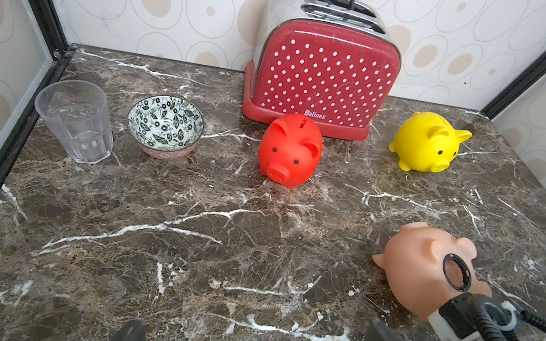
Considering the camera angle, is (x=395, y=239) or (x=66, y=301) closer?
(x=66, y=301)

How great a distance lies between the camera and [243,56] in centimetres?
65.9

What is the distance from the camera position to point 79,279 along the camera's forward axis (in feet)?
0.960

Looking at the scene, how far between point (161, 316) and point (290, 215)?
0.235m

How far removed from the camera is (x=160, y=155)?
384 mm

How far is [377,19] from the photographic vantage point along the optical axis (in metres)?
0.510

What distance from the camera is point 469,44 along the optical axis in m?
0.729

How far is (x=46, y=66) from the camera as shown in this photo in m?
0.539

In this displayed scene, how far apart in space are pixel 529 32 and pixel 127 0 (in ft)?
3.135

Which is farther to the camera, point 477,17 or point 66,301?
point 477,17

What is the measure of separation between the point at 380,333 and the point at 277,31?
430 millimetres

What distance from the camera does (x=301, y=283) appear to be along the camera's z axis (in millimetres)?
371

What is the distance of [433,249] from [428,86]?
24.35 inches

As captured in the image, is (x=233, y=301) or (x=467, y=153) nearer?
(x=233, y=301)

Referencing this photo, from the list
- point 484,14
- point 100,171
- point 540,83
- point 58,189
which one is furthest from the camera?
point 540,83

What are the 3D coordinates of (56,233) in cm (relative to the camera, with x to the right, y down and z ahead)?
(-28.7, 7.8, 31.5)

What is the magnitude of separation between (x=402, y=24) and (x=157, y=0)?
1.841ft

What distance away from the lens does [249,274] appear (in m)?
0.357

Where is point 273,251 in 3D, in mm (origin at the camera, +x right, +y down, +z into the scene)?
(-1, 117, 389)

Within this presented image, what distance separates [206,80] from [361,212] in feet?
1.371

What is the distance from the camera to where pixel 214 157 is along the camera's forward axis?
1.528 feet

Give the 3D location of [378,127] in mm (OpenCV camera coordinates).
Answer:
(250, -95, 659)

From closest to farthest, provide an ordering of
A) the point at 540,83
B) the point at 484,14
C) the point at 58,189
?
the point at 58,189 → the point at 484,14 → the point at 540,83
